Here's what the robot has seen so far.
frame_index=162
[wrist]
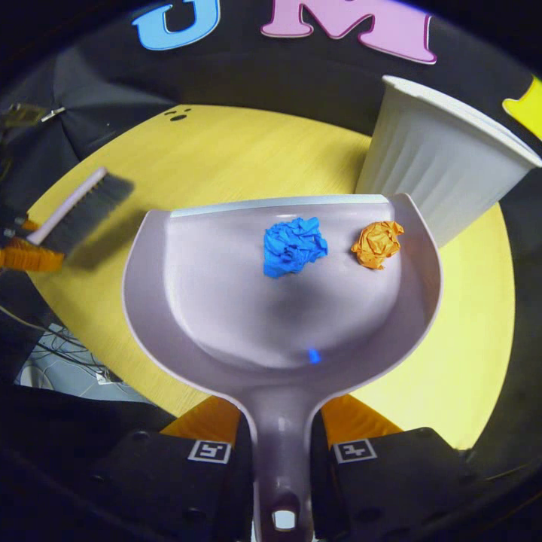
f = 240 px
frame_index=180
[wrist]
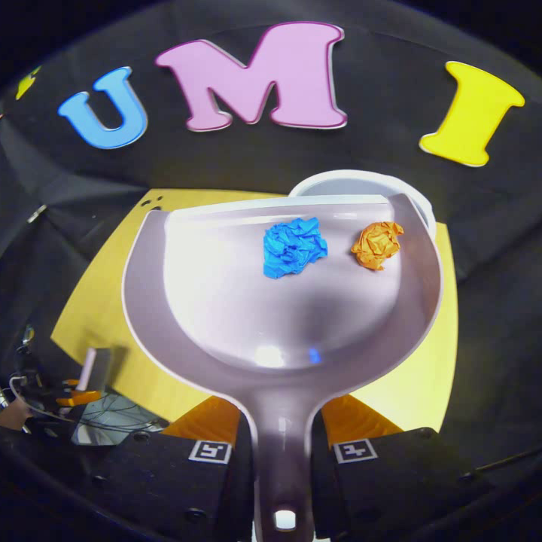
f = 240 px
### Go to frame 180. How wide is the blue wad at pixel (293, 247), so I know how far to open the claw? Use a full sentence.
The real width of the blue wad at pixel (293, 247) is roughly 4.4 cm.

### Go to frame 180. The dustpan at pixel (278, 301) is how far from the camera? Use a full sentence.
From the lens, the dustpan at pixel (278, 301) is about 16.2 cm away.

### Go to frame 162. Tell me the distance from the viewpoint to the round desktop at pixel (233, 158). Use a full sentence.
Along the camera's viewing axis, the round desktop at pixel (233, 158) is 32.6 cm out.

